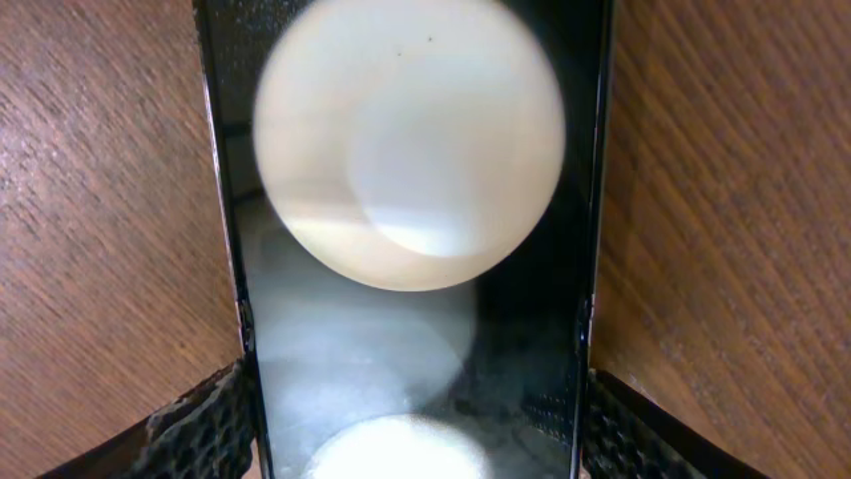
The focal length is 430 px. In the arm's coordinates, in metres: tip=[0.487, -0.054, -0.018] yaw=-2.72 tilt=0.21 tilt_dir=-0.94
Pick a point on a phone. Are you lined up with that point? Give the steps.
Phone: at (450, 365)
Going straight down, the gripper lands at: (422, 392)
Offset right in the picture ≈ 0.006 m
Offset up in the picture ≈ 0.008 m
Picture right, in the arm's axes = (cos(yaw), sin(yaw)) = (cos(-2.72), sin(-2.72)) = (-0.912, -0.409)
Picture up, in the arm's axes = (-sin(yaw), cos(yaw)) = (0.409, -0.912)
Move = offset right × picture right + offset up × picture up = 0.006 × (-0.912, -0.409) + 0.008 × (0.409, -0.912) = (-0.002, -0.010) m
Target = tip + move = (0.487, -0.054) + (-0.002, -0.010) = (0.485, -0.064) m
Distance to move = √((-0.002)² + (-0.010)²) = 0.010 m
Lined up (within 0.02 m)? 0.010 < 0.02, so yes
